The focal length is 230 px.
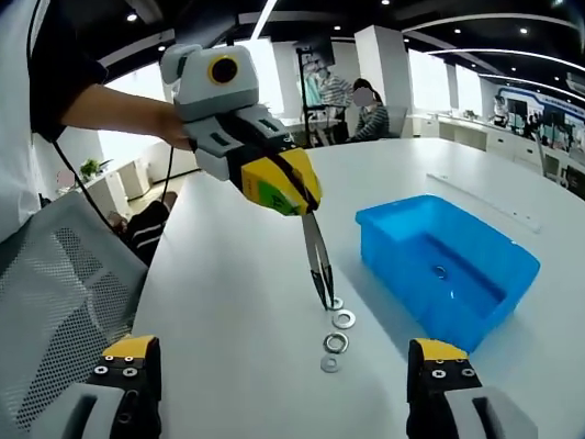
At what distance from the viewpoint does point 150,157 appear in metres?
3.775

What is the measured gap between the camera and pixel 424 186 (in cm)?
41.1

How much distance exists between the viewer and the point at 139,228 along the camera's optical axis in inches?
30.43

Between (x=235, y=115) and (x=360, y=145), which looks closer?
(x=235, y=115)

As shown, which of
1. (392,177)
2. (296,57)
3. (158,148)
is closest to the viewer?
(392,177)

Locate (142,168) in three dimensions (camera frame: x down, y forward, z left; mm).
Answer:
(-1011, 3612, 2788)

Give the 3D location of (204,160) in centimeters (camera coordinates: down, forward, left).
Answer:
(-4.5, 16.2, 6.5)

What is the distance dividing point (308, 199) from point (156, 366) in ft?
0.413

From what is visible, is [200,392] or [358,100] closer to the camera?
[200,392]

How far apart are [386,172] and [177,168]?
170.44 inches

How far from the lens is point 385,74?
3.347m

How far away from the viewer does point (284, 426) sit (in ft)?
0.329

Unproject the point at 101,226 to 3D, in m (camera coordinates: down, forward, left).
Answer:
(0.004, 0.228, 0.250)

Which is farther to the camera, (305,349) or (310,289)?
(310,289)

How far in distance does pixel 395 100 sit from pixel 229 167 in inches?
178.26

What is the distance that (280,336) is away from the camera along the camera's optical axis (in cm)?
16.8

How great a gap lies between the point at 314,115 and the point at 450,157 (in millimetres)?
1805

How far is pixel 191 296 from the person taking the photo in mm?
218

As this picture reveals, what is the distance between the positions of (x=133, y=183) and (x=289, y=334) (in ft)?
14.042

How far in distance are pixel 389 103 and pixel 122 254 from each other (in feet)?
14.637

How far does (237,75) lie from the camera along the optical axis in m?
0.168

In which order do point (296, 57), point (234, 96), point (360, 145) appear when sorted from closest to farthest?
point (234, 96), point (360, 145), point (296, 57)

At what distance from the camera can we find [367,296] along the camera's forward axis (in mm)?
194
